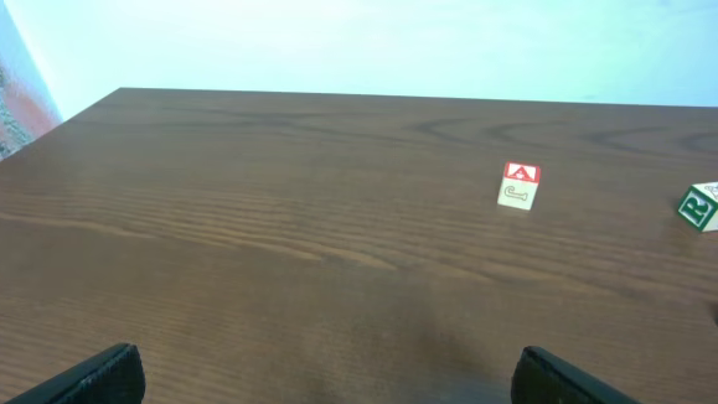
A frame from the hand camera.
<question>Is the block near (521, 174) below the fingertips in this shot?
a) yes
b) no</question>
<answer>b</answer>
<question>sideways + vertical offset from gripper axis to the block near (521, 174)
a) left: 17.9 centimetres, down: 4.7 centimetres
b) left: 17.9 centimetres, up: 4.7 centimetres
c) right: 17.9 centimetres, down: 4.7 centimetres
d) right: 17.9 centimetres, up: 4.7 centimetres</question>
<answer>c</answer>
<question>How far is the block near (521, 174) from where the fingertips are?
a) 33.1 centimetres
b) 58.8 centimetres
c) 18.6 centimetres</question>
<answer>a</answer>
